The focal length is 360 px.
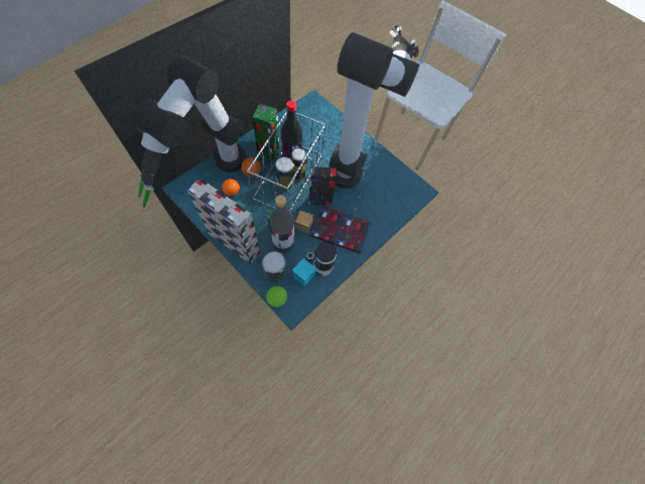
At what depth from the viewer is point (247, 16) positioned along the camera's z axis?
4.233 ft

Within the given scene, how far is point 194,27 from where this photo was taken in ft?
3.847

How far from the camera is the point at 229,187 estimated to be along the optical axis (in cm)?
129.6

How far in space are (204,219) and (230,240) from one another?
109 millimetres

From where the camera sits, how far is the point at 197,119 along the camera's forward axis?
146.2cm

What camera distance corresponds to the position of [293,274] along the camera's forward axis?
47.49 inches

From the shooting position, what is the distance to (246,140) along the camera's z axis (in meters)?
1.456

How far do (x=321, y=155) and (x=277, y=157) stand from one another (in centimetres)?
18.1

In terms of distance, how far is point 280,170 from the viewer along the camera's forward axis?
4.145ft

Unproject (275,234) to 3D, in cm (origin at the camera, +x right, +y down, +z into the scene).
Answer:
(-15.0, -2.4, 113.6)

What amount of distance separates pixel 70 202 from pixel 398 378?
2.302 m

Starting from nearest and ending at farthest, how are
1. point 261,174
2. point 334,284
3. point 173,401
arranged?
point 334,284 → point 261,174 → point 173,401

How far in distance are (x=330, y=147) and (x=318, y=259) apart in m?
0.569

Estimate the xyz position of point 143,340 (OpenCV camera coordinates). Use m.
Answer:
(-0.989, 0.543, 1.964)

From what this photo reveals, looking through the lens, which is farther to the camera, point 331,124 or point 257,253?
point 331,124

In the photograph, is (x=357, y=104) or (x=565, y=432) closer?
(x=357, y=104)

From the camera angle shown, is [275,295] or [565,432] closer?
[275,295]

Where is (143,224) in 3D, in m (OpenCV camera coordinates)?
(-1.134, -0.112, 2.252)

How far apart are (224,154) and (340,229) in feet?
1.690

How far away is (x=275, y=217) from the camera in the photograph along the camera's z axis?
1069 mm

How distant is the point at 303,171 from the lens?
4.439 ft

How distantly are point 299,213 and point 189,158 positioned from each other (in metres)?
0.663

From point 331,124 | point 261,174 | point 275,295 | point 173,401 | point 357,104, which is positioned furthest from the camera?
point 173,401
